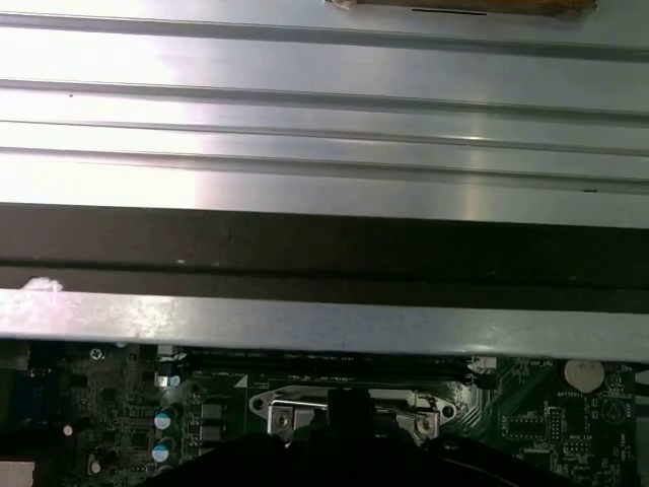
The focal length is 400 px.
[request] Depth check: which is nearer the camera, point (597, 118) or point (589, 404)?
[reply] Looks like point (589, 404).
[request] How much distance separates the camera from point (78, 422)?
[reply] It's roughly 194 mm from the lens.
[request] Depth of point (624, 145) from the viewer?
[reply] Point (624, 145) sits about 233 mm away.
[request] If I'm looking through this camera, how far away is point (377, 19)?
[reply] Close to 235 mm.
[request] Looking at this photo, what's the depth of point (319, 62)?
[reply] Roughly 233 mm from the viewpoint.
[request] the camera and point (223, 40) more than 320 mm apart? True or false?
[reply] false
